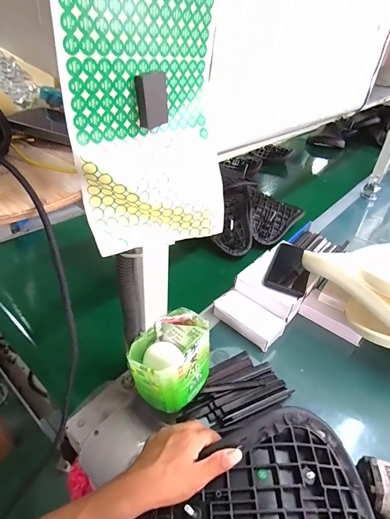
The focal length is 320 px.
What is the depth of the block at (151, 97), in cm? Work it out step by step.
Edge pixels: (149, 72), (156, 127)
True span ≈ 4.6 cm
Apparent span = √((156 − 149)² + (127 − 72)²) = 55 px
Depth = focal length × true span ÷ apparent span = 320 × 4.6 ÷ 55 = 26.8 cm
